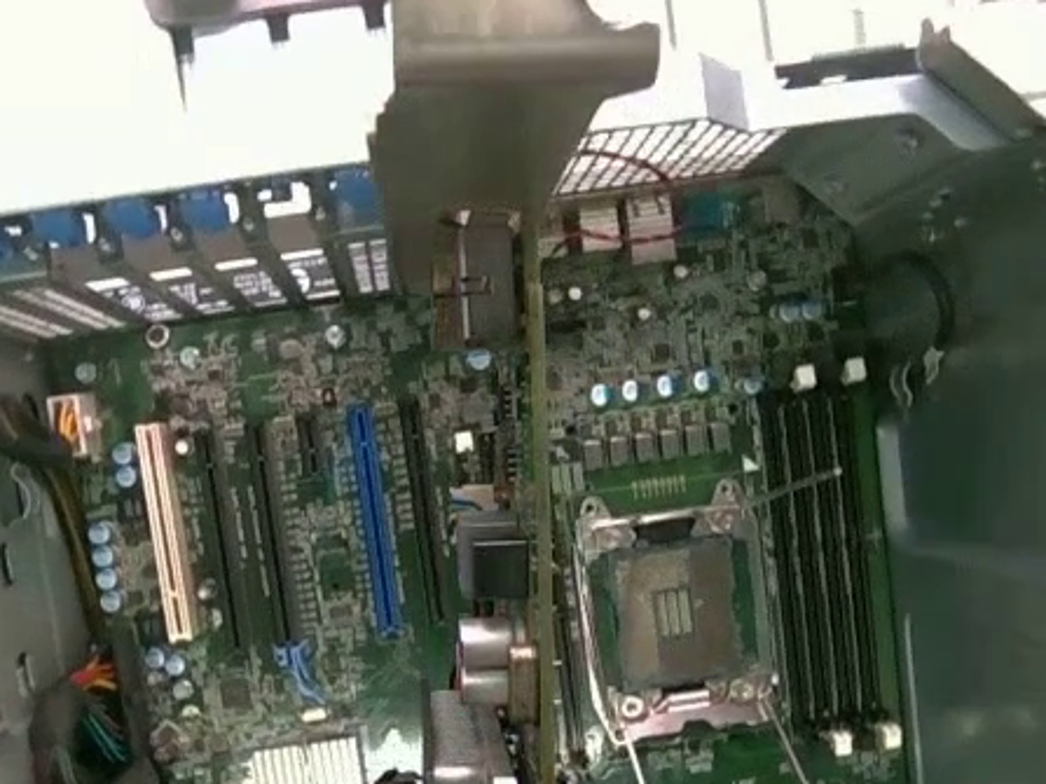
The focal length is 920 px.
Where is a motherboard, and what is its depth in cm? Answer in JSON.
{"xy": [307, 483], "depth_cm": 37.1}
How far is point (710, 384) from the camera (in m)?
0.37
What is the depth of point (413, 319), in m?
0.37
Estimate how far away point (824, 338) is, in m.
0.37
